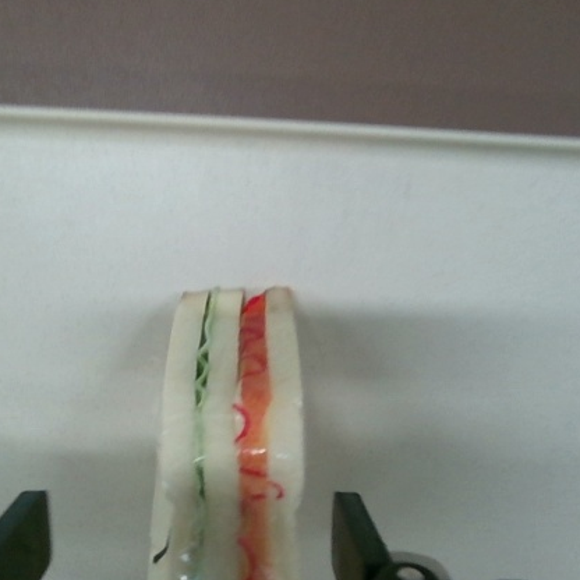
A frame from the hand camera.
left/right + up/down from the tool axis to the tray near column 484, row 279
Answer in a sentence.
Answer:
Slide 0.120 m right and 0.063 m up.
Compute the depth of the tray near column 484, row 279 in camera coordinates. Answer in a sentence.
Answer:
Its depth is about 0.232 m.
